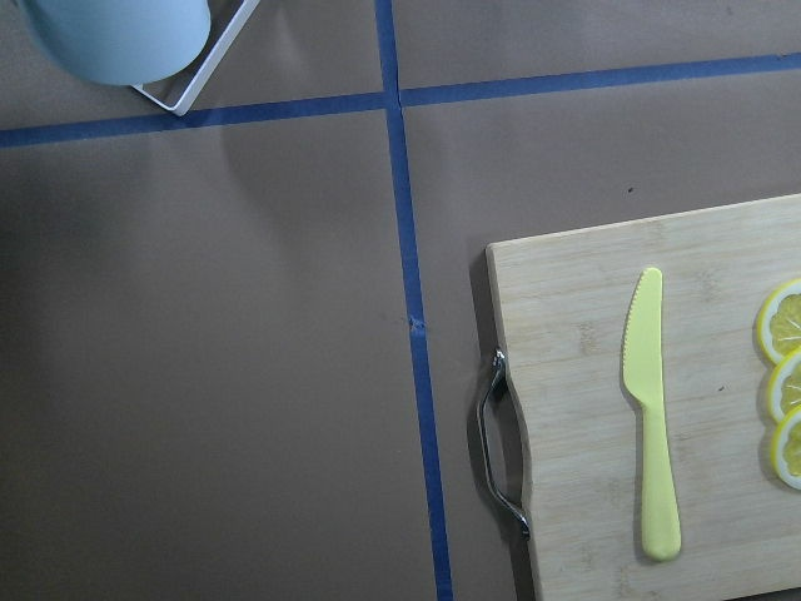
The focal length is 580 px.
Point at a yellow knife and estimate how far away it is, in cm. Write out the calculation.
Pixel: (651, 425)
Edge pixels: (638, 279), (659, 561)
Span in pixels = sqrt((659 - 638)**2 + (561 - 279)**2) = 283 px
True span ~ 17.1 cm
Distance = focal length * true span / span in pixels = 580 * 17.1 / 283 = 35.0 cm
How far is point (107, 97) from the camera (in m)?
0.33
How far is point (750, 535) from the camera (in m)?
0.35
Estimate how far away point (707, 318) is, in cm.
34.4
